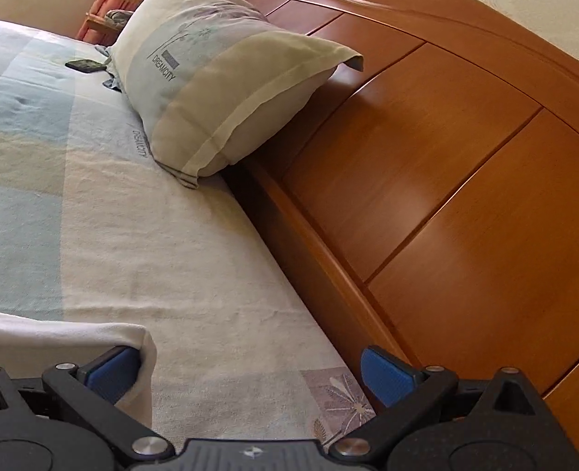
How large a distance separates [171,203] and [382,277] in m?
0.302

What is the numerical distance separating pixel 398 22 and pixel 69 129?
0.648 metres

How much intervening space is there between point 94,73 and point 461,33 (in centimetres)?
88.8

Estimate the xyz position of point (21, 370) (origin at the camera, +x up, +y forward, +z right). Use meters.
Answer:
(-0.054, 0.102, -0.111)

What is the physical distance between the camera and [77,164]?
15.13 inches

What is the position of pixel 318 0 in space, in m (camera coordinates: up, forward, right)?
(0.639, 0.774, 0.096)

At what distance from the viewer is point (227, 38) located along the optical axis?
491 millimetres

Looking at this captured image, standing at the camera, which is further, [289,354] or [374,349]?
[289,354]

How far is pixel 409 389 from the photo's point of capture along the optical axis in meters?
0.094

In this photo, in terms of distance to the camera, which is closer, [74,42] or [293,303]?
[293,303]

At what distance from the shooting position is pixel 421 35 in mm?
546

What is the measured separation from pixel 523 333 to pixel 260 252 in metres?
0.377

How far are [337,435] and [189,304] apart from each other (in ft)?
0.659

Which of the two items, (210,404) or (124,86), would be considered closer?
(210,404)

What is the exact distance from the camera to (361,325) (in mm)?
410

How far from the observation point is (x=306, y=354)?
0.381 m

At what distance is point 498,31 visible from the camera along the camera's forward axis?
0.466 metres

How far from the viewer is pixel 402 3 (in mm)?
612

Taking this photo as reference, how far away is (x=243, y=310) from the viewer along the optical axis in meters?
0.373

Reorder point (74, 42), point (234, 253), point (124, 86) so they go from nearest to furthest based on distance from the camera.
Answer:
point (234, 253) → point (124, 86) → point (74, 42)

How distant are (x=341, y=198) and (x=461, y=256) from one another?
199mm

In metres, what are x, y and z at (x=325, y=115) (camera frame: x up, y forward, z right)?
(0.207, 0.570, 0.065)

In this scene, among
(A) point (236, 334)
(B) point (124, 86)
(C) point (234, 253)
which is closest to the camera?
(A) point (236, 334)
